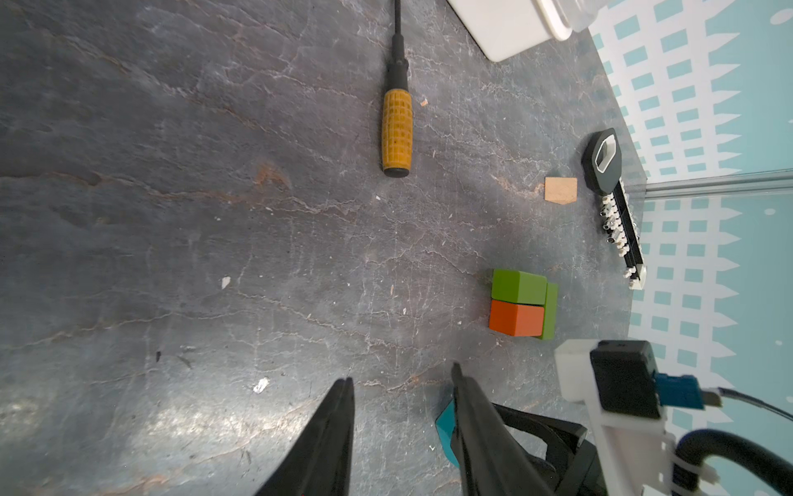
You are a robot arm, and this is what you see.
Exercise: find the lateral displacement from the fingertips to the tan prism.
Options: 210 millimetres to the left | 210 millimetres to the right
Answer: 210 millimetres to the right
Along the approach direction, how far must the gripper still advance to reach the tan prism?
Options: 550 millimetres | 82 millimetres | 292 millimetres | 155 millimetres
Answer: 292 millimetres
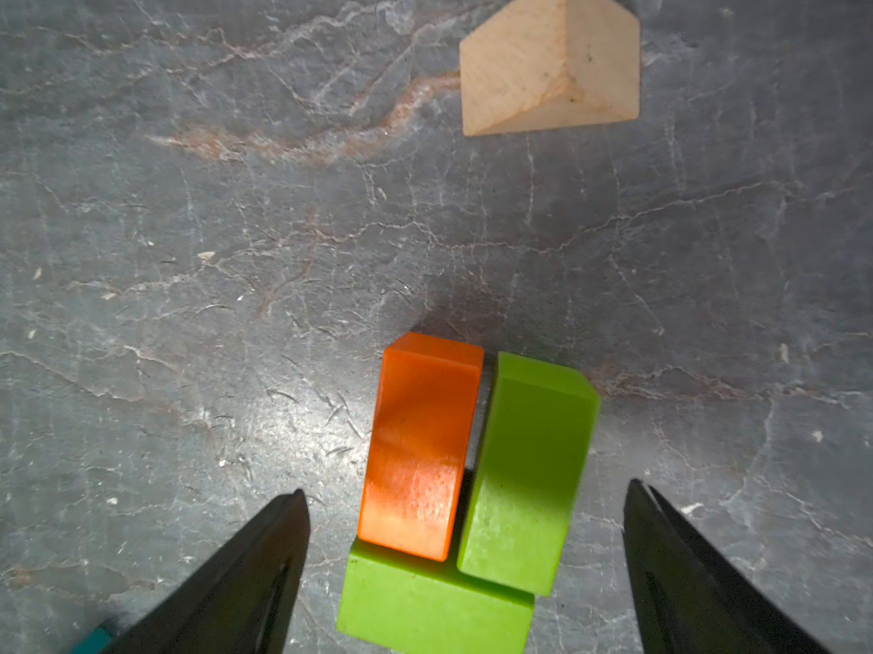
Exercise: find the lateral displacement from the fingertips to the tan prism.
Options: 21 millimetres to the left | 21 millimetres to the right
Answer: 21 millimetres to the right
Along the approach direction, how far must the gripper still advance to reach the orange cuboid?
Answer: 15 millimetres
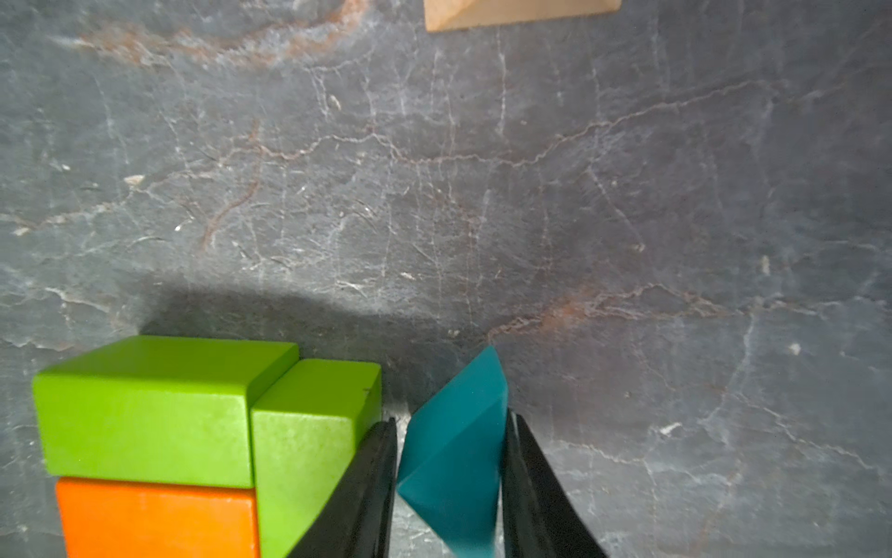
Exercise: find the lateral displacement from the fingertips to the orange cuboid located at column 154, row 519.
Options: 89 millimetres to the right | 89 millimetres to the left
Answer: 89 millimetres to the left
